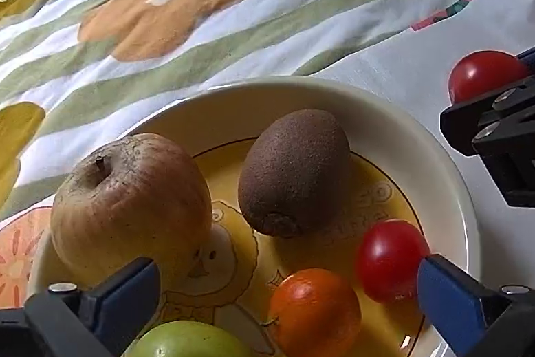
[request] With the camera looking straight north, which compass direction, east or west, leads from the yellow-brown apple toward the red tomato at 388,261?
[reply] east
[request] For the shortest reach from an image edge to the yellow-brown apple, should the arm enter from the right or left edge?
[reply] left
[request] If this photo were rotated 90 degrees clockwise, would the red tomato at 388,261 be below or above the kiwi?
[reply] below
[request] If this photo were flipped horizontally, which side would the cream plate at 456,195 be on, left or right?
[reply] left
